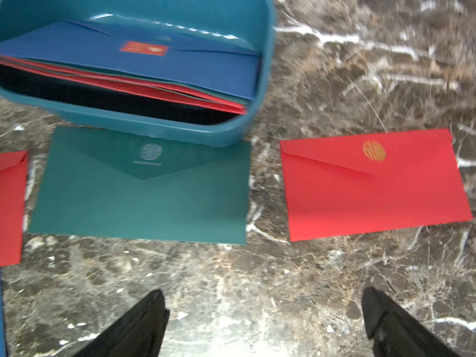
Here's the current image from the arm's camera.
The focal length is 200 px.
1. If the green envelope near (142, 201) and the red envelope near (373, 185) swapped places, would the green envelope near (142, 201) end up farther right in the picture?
Yes.
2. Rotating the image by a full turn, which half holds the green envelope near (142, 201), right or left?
Left.
